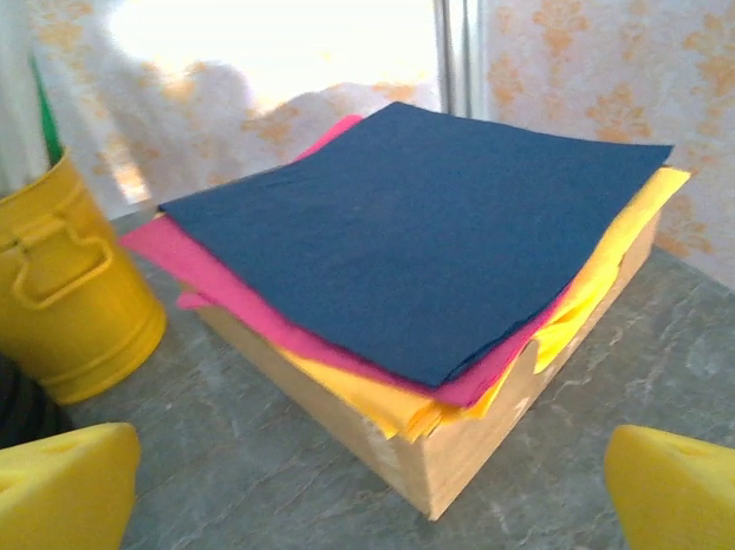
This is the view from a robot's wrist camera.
I'd like the distance from the camera to pixel (58, 462). In centimeters, please.
7.4 centimeters.
checking depth order, pixel (21, 190) or pixel (93, 286) nearer the camera?
Pixel (21, 190).
Estimate the camera's range to pixel (104, 290). In centimeters, please.
23.8 centimeters.
How much distance separates the camera from pixel (559, 202)? In centimeters, please.
21.5 centimeters.
the depth at pixel (578, 342)? In centimeters, please.
22.5 centimeters.
Report the depth value at pixel (265, 146). In centimeters, please.
47.5 centimeters.
